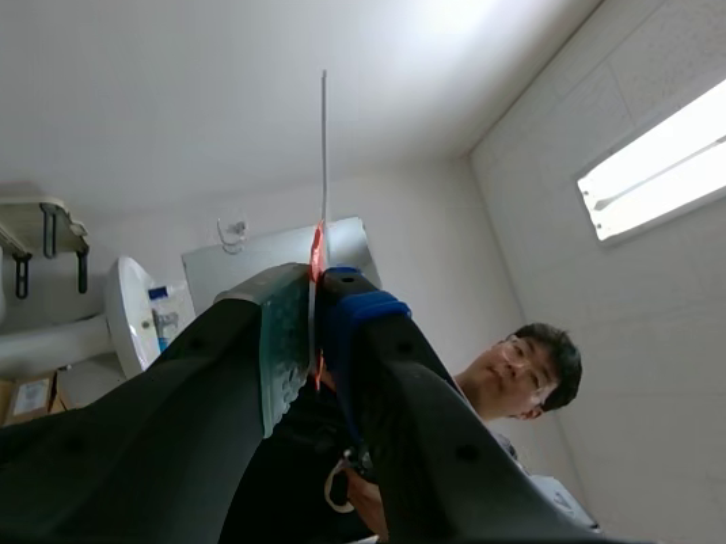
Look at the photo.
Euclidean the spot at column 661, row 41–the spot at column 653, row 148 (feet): 1.0
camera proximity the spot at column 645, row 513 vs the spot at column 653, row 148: spot at column 653, row 148
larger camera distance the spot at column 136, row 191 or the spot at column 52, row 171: spot at column 136, row 191
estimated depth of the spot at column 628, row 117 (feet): 5.3
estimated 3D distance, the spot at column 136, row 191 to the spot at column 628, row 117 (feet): 6.1
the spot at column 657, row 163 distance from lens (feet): 5.1
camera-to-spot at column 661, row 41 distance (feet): 4.8
